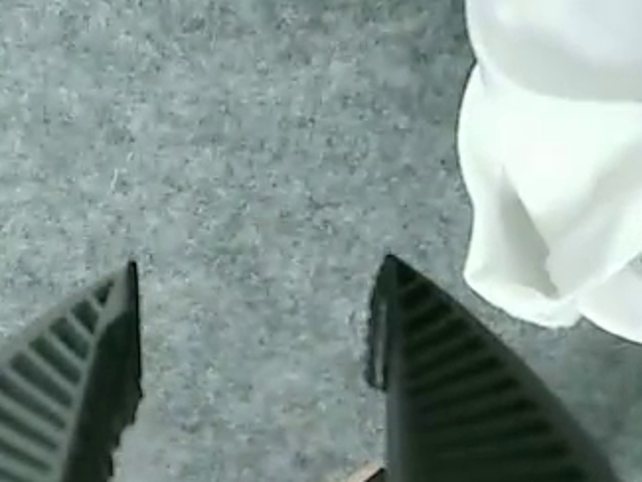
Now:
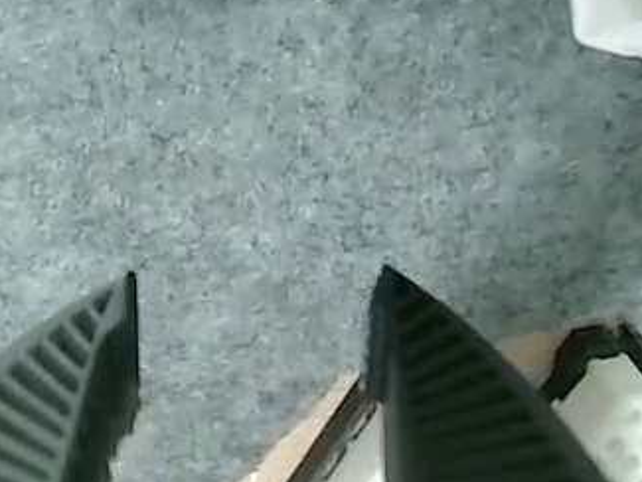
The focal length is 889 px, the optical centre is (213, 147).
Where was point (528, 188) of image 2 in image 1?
[580, 354]
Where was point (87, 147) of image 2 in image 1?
[257, 187]
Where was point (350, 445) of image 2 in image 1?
out of view
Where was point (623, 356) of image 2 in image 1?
out of view
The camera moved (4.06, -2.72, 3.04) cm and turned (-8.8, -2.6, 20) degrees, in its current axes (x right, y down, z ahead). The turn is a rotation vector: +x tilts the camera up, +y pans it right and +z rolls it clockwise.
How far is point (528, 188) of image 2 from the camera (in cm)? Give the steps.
Same point in image 1: (580, 354)
Lens distortion: small
With the camera's turn undone = (580, 354) rotated by (8.8, 2.6, -20) degrees = (648, 75)
Parallax in x = 648 − 528 = 120 px
Pixels from centre = 648 − 213 = 435 px
Depth = (focal length × move right − pixels from centre × move ahead) / parallax = (889 × 4.06 − 435 × 3.04) / 120 = (3609.34 − 1322.4) / 120 = 2286.94 / 120 = 19.1 cm
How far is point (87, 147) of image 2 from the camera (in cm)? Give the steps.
Same point in image 1: (257, 187)
Lens distortion: small
With the camera's turn undone = (257, 187) rotated by (8.8, 2.6, -20) degrees = (285, 28)
Parallax in x = 285 − 87 = 198 px
Pixels from centre = 285 − 213 = 72 px
Depth = (focal length × move right − pixels from centre × move ahead) / parallax = (889 × 4.06 − 72 × 3.04) / 198 = (3609.34 − 218.88) / 198 = 3390.46 / 198 = 17.1 cm
